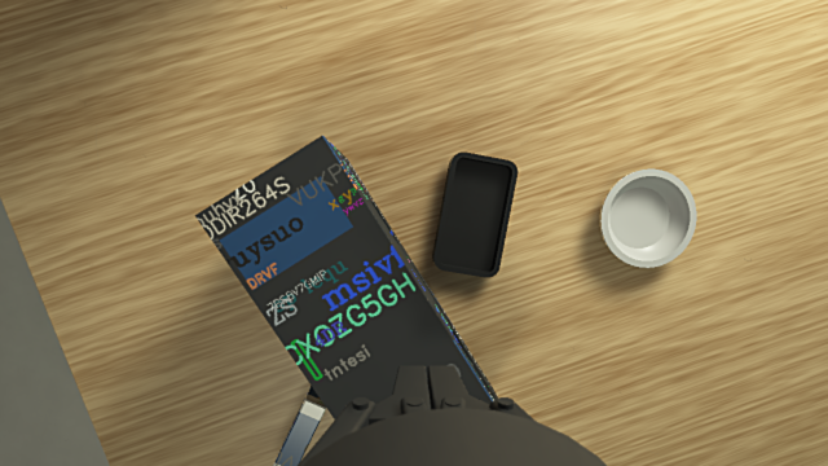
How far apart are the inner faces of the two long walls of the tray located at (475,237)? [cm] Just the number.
3.8
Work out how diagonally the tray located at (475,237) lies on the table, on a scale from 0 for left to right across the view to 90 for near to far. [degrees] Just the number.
80
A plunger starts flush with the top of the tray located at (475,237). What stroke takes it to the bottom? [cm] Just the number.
0.8
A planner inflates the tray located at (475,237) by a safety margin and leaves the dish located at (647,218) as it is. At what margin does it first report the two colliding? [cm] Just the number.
6.0
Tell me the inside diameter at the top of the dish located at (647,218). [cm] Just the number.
5.8
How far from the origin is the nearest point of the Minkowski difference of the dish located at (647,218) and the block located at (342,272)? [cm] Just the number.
11.8
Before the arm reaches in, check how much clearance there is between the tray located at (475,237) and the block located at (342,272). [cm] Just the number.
1.2
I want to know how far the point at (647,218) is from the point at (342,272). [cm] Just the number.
23.1
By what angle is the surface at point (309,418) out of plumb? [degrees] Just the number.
90
